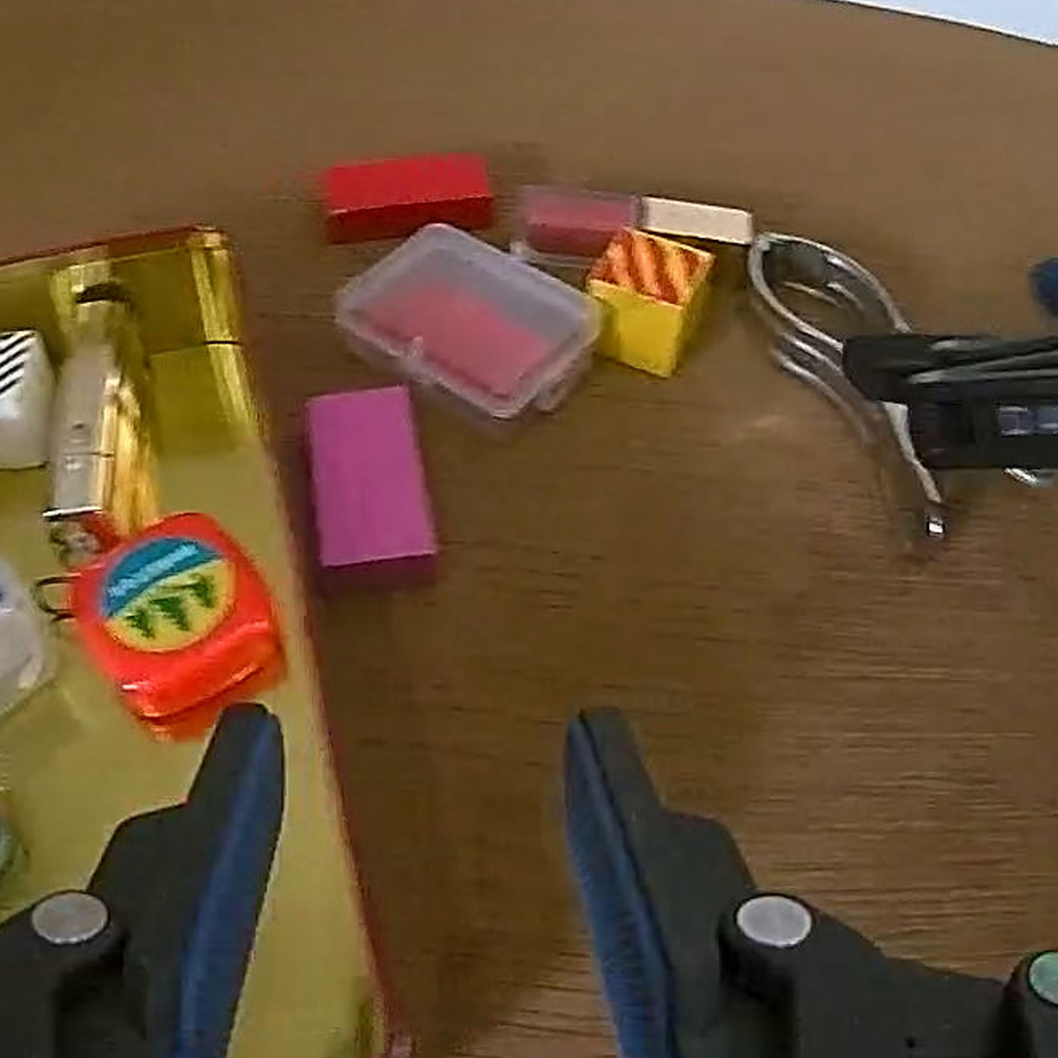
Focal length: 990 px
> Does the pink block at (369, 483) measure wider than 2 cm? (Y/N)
Y
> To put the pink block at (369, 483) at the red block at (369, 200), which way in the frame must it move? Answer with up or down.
Up
